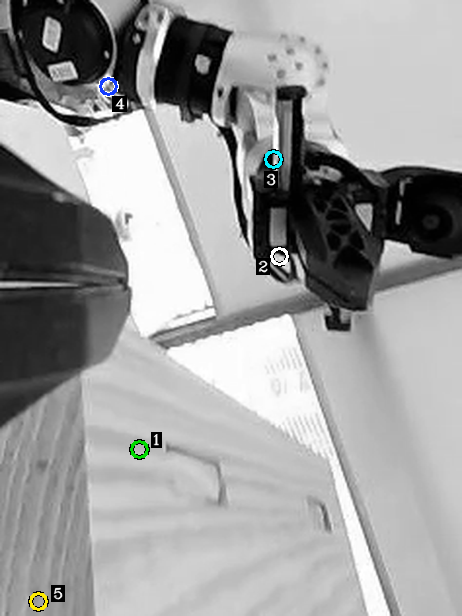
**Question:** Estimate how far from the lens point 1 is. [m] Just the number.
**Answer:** 0.168

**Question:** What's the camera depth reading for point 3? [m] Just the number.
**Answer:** 0.373

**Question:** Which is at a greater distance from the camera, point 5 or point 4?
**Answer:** point 4

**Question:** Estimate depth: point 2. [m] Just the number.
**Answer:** 0.371

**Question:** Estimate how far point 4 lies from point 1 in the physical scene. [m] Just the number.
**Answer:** 0.350

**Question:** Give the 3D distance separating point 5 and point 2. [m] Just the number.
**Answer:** 0.264

